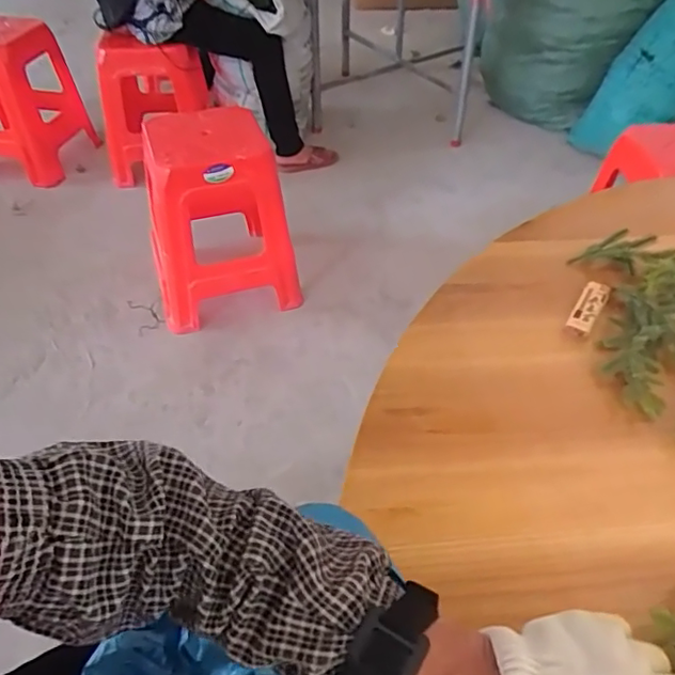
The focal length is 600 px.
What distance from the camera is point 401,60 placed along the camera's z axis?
242.5 cm

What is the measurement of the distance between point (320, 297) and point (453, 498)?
1310mm

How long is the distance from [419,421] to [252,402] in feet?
3.262

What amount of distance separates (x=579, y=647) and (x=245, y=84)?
2006 mm

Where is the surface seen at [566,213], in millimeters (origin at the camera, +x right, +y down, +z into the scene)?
(283, -154, 738)

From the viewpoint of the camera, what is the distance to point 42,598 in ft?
0.979

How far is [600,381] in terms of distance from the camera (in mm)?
534

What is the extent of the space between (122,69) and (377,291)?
0.976m

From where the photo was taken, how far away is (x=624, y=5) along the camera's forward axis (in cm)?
241.5

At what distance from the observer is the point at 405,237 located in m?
1.937

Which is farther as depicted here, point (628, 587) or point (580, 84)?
point (580, 84)

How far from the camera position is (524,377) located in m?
0.521

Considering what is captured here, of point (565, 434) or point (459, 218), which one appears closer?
point (565, 434)

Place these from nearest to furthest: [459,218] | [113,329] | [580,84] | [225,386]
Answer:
[225,386], [113,329], [459,218], [580,84]

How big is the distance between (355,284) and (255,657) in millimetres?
1489

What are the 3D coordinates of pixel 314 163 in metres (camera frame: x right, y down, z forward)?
(-0.082, -0.620, 2.142)

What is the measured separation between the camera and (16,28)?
5.777 feet

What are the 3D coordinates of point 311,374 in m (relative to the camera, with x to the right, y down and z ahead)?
(-0.069, 0.097, 1.576)

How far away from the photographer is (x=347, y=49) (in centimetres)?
259.4

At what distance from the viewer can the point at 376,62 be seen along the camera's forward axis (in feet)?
7.978

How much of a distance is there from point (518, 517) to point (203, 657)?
0.880ft

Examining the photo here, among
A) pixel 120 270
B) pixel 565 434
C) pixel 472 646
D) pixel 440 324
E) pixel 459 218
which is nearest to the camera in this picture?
pixel 472 646

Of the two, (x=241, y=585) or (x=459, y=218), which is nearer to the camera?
(x=241, y=585)
